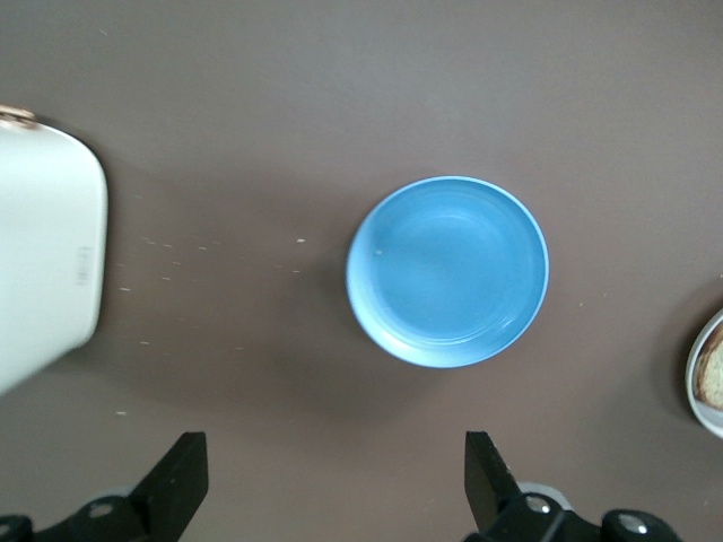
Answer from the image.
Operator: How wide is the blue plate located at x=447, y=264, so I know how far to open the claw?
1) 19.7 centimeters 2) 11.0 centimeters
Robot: 1)
